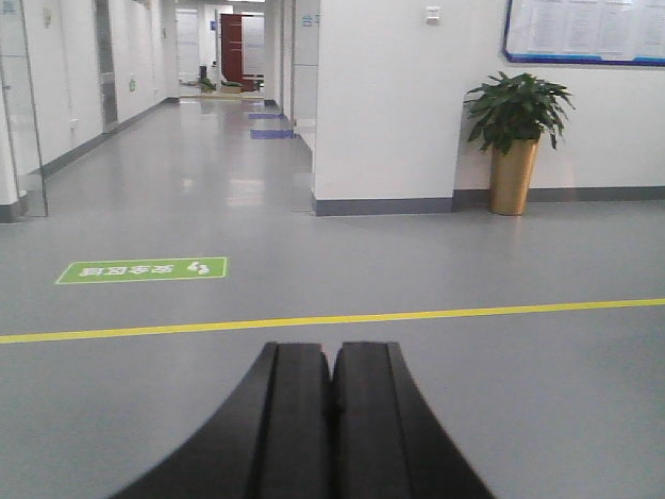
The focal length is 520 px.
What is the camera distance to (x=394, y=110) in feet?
10.513

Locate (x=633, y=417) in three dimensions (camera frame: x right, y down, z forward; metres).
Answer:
(0.873, 0.487, 1.549)

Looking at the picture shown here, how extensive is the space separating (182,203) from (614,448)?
281.9cm

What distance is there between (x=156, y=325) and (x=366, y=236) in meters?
1.362

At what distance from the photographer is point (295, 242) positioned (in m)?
2.844

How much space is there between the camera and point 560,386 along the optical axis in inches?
66.33

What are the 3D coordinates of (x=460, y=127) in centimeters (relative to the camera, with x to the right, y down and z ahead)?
(84.9, -81.3, 343.0)

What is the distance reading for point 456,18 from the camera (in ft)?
10.120

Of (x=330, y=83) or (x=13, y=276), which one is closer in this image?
(x=13, y=276)

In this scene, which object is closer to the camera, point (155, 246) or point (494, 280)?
point (494, 280)

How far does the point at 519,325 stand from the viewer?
204.9cm

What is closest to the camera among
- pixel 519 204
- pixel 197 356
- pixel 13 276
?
pixel 197 356

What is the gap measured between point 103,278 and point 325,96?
64.82 inches

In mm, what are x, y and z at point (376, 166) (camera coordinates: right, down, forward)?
(282, -532, 3302)

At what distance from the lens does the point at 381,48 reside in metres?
3.072

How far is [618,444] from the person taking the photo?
1.445m

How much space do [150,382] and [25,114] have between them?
2.209 metres

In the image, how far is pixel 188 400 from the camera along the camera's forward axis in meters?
1.552

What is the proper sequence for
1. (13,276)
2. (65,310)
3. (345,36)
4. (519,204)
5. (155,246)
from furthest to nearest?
(519,204) → (345,36) → (155,246) → (13,276) → (65,310)

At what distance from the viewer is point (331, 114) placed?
3.155 metres

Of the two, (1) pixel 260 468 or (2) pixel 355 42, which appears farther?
(2) pixel 355 42

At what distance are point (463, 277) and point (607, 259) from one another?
0.846 m

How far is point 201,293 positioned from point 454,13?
2.225 metres
